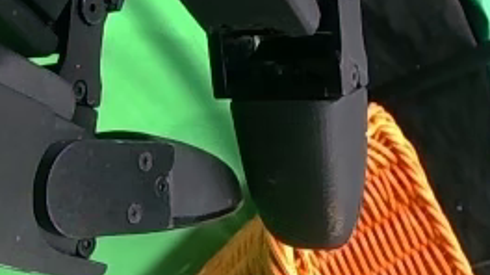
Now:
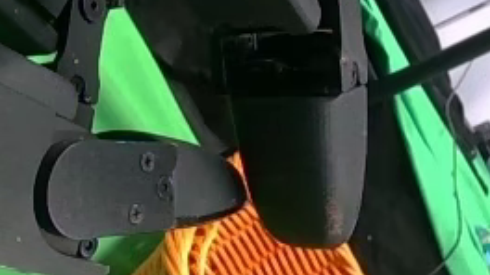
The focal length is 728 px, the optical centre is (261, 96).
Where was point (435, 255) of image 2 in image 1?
out of view
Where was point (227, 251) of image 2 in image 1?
hidden
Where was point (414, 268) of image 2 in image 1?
out of view
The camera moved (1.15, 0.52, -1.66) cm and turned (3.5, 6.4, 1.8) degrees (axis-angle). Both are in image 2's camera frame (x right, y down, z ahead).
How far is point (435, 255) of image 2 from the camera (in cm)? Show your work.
In image 1: out of view, so can't triangulate
Depth by eye ≈ 85.1 cm
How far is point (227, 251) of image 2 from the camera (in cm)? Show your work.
In image 1: hidden, so can't triangulate
Depth by eye ≈ 43.8 cm
